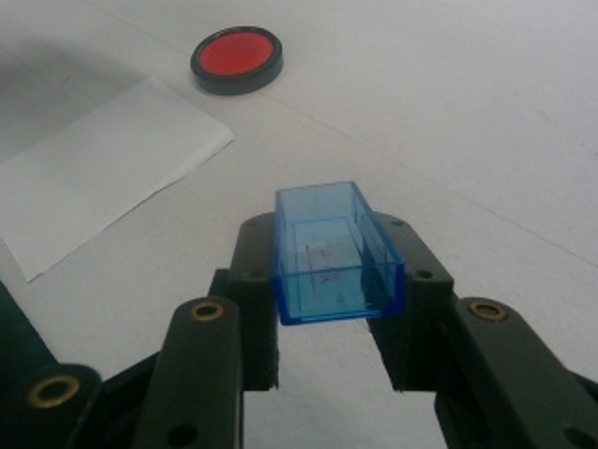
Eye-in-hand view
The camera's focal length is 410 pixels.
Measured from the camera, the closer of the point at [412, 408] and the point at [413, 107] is the point at [412, 408].
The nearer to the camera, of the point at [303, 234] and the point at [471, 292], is the point at [303, 234].
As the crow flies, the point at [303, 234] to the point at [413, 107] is 7.6 in.
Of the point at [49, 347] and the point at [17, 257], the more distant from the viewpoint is the point at [17, 257].
